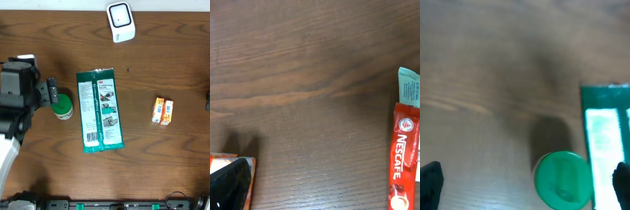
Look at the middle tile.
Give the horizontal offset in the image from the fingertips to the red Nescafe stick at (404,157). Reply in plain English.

66 mm to the right to line up with the red Nescafe stick at (404,157).

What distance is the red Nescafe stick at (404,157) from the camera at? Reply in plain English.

Its depth is about 199 mm.

